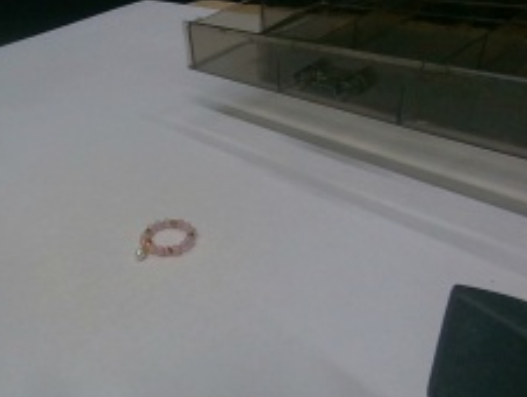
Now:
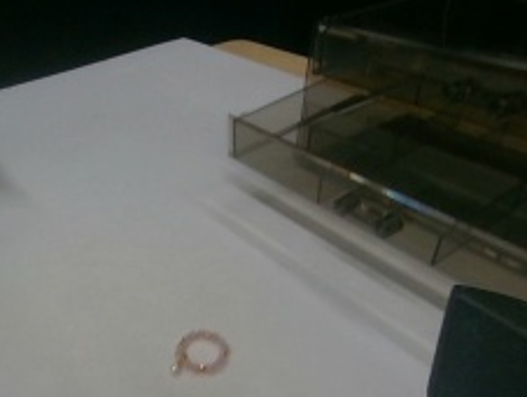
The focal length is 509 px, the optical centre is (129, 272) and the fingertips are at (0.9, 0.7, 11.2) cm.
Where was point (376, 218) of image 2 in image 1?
[336, 82]
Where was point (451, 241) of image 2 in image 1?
[417, 88]
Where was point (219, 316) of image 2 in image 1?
[184, 208]
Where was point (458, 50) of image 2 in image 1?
out of view
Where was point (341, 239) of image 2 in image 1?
[309, 134]
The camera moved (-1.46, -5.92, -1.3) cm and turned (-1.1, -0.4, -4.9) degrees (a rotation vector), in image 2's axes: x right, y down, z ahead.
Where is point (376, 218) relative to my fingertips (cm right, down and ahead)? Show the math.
Same point in image 1: (336, 82)
Lens distortion: small
With the camera's turn undone = (336, 82) rotated by (1.1, 0.4, 4.9) degrees = (358, 89)
Disparity in y = 89 − 218 = -129 px
Pixels from centre = 89 − 272 = -183 px
Depth = (focal length × move down − pixels from centre × move ahead) / disparity = (509 × (-5.92) − (-183) × (-1.3)) / (-129) = (-3013.28 − 237.9) / (-129) = -3251.18 / (-129) = 25.2 cm
Right of the camera = (x − centre x) × depth / focal length = (376 − 129) × 25.2 / 509 = 12.2 cm
Down from the camera = (y − centre y) × depth / focal length = (218 − 272) × 25.2 / 509 = -2.7 cm
Offset = (right, down, depth) − fingertips = (12.2, -2.7, 25.2) − (0.9, 0.7, 11.2) = (11.3, -3.4, 14.0) cm
Between the fingers? no
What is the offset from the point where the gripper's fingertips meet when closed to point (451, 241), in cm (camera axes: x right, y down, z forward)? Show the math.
Same point in image 1: (417, 88)
Lens distortion: small
With the camera's turn undone = (417, 88) rotated by (1.1, 0.4, 4.9) degrees = (439, 102)
Disparity in y = 102 − 241 = -139 px
Pixels from centre = 102 − 272 = -170 px
Depth = (focal length × move down − pixels from centre × move ahead) / disparity = (509 × (-5.92) − (-170) × (-1.3)) / (-139) = (-3013.28 − 221) / (-139) = -3234.28 / (-139) = 23.3 cm
Right of the camera = (x − centre x) × depth / focal length = (451 − 129) × 23.3 / 509 = 14.7 cm
Down from the camera = (y − centre y) × depth / focal length = (241 − 272) × 23.3 / 509 = -1.4 cm
Offset = (right, down, depth) − fingertips = (14.7, -1.4, 23.3) − (0.9, 0.7, 11.2) = (13.8, -2.1, 12.1) cm
Between the fingers? no
